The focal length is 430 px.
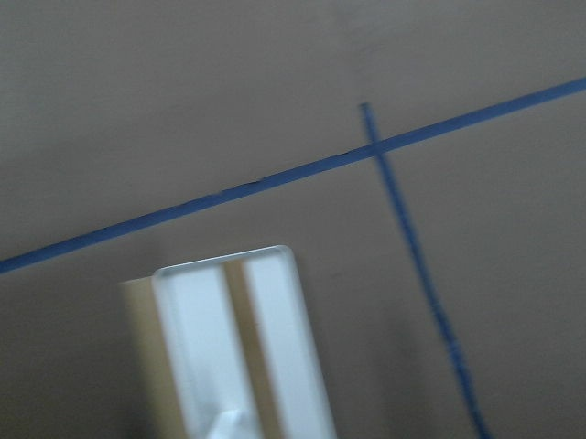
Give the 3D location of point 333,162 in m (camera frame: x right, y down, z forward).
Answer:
(0.032, -0.048, 0.341)

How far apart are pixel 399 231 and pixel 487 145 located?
0.324ft

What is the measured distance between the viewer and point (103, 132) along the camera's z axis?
345 mm

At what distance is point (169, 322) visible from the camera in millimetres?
337

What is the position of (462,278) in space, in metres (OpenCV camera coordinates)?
(0.133, 0.044, 0.335)

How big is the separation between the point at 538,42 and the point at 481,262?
0.185 meters

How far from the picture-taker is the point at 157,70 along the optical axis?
34.7cm

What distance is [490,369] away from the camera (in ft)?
1.085

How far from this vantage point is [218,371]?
0.333m

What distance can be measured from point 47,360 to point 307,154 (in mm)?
265

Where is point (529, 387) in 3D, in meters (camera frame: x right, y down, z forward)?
(0.183, 0.129, 0.329)

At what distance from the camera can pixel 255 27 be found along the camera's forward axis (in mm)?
348

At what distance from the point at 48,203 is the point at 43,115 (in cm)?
7.2

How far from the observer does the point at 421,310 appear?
1.096 ft

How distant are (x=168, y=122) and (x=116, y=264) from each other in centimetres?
12.2

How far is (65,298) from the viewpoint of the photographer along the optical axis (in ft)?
1.114

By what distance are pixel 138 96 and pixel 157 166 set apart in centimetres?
6.0

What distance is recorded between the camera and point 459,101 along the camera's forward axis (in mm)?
342
